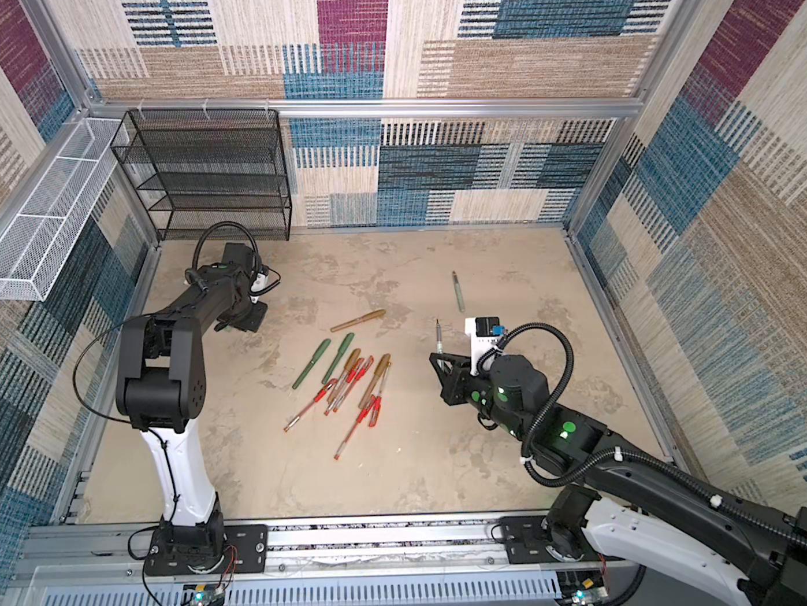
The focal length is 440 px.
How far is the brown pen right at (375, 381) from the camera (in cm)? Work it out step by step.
True size ≈ 13.5 cm
Endpoints: (361, 409), (389, 353)
Size in pixels = √((389 − 361)² + (409 − 353)²) = 63 px
Depth = focal length × true size / size in pixels = 440 × 13.5 / 63 = 94.3 cm
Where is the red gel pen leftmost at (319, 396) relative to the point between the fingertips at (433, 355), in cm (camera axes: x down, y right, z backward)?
11.3, -21.4, -13.9
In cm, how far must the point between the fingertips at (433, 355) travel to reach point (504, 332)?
15.4
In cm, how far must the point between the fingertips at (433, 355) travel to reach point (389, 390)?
19.4
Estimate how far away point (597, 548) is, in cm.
62.9
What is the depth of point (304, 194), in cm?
117.8
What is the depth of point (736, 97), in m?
0.731
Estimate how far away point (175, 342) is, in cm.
53.6
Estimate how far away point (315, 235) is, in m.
1.237
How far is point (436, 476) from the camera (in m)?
0.823
